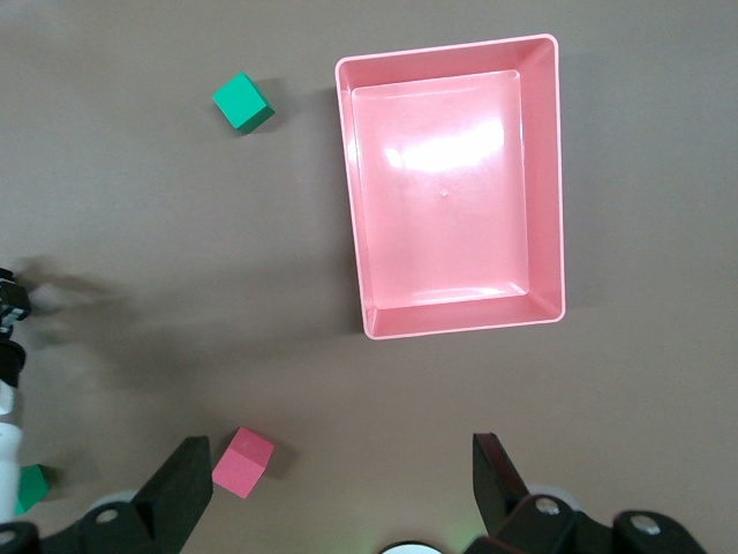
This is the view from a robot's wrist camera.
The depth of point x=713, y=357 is 0.633 m.
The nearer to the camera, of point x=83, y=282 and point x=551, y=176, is point x=551, y=176.
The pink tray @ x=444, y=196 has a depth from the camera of 0.598 m.
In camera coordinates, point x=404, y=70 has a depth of 0.530 m.
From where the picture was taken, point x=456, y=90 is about 0.569 m away.
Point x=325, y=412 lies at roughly 0.666 m from the camera.
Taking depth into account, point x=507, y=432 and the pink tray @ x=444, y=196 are 0.361 m apart.
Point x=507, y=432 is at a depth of 0.664 m.
